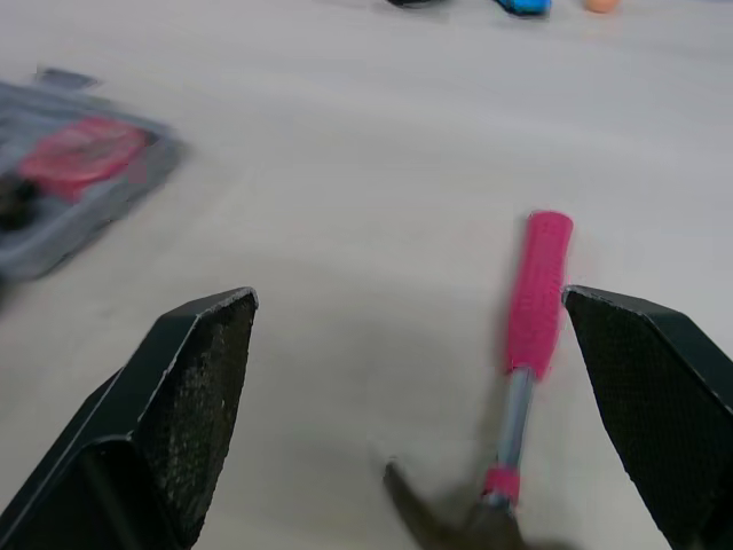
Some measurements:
Tell me how far into the scene the spot at pixel (667,315) sits, measured from the camera.
Roughly 7.3 cm
Tell me how far into the scene the spot at pixel (22,162) sits, measured from the camera.
Roughly 23.0 cm
Tell me how far into the scene the spot at pixel (425,474) sits, measured from the camera.
Roughly 15.3 cm
Tell me how far into the scene the spot at pixel (192,438) sits, measured from the camera.
Roughly 6.8 cm
Tell me how far into the scene the spot at pixel (488,361) sits, measured from the camera.
Roughly 18.9 cm
Tell me how far into the scene the spot at pixel (678,385) sits, measured from the camera.
Roughly 6.5 cm
